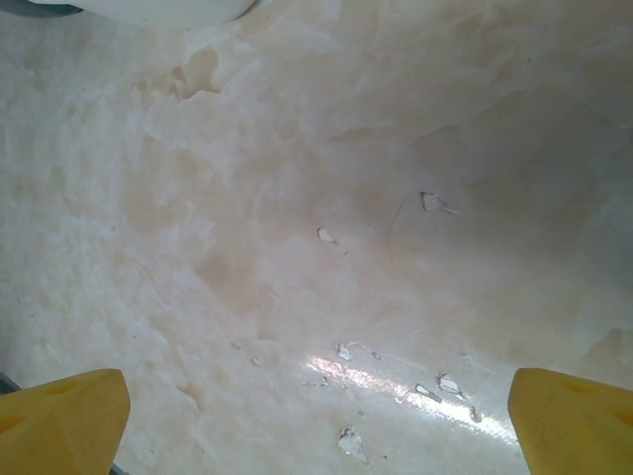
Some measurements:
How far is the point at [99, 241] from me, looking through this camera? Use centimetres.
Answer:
Approximately 29.0 centimetres
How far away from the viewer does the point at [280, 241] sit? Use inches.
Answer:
Approximately 7.8 inches
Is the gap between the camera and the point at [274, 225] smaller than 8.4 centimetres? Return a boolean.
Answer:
False
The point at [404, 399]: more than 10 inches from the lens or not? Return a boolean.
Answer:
False
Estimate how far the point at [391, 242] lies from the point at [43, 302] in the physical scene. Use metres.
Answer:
Approximately 0.334 metres
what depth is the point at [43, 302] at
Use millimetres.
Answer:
Approximately 345 millimetres
